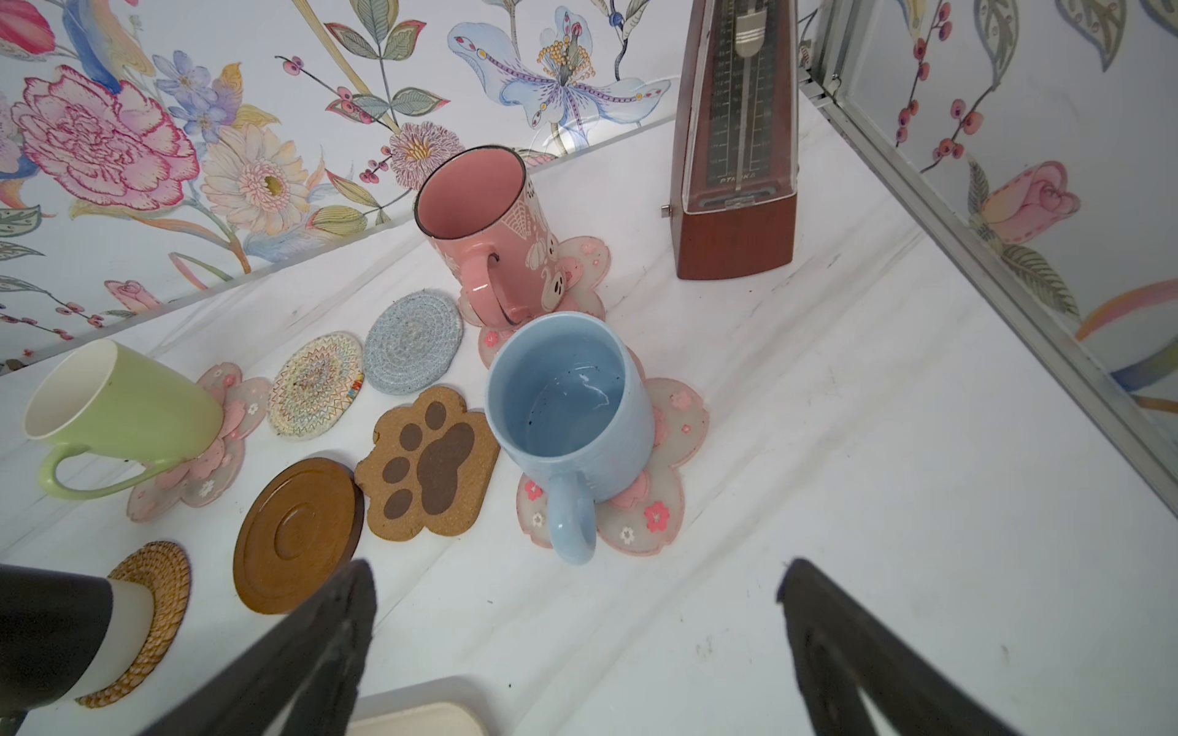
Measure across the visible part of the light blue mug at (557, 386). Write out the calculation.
Physical span ≈ 11.8 cm
Opposite edges: (525, 325), (615, 495)
Span in pixels = √((615 - 525)² + (495 - 325)²) = 192 px
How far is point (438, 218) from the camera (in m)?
0.31
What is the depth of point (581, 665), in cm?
24.9
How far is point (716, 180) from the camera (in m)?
0.29
